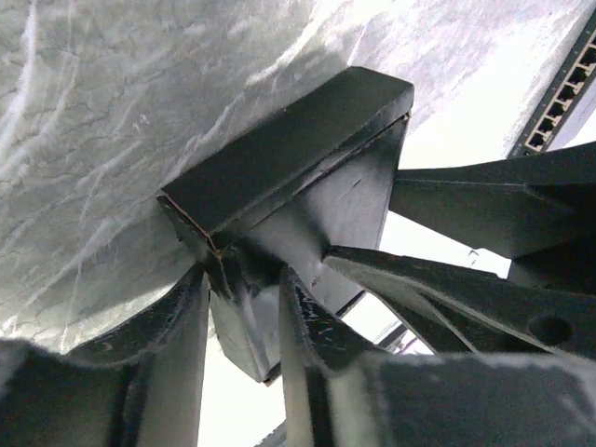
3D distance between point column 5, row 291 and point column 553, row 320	14.6cm.
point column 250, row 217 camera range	10.9cm.
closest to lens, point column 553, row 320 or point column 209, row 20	Point column 209, row 20.
